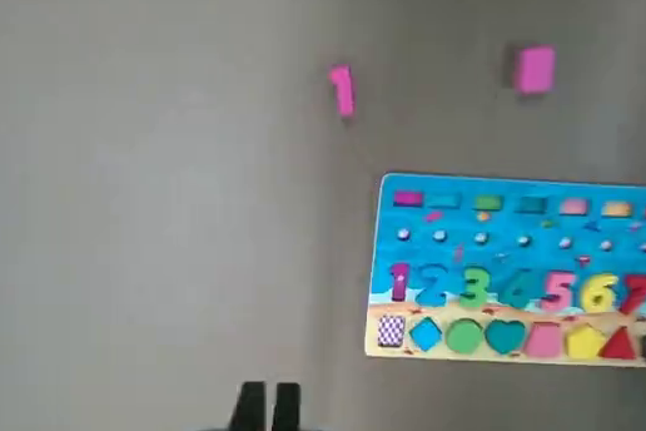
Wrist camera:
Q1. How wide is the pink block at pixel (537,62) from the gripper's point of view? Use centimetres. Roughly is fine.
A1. 3cm

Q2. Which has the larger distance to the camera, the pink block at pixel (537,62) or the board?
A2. The board

